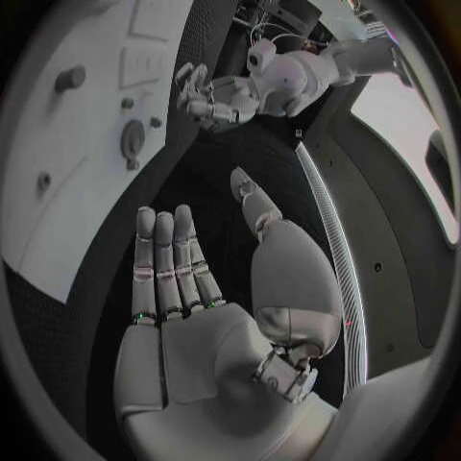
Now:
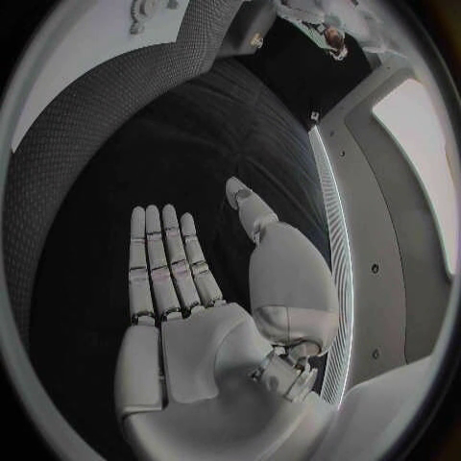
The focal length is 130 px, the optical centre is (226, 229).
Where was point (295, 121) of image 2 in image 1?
[280, 144]
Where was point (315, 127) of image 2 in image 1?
[300, 143]
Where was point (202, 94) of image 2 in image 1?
[192, 149]
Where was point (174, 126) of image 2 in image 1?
[172, 191]
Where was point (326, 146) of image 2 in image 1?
[313, 159]
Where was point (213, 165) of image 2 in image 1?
[212, 221]
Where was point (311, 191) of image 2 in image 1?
[306, 210]
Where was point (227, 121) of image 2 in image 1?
[218, 171]
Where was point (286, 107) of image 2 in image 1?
[270, 132]
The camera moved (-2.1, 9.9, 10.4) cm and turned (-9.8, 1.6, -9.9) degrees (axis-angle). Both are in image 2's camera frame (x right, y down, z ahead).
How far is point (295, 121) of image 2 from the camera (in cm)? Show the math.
Match in image 1: (280, 144)
Lens distortion: too large to triangulate
Depth by eye ≈ 181.2 cm
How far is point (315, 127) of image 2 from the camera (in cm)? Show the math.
Match in image 1: (300, 143)
Lens distortion: too large to triangulate
Depth by eye ≈ 192.8 cm
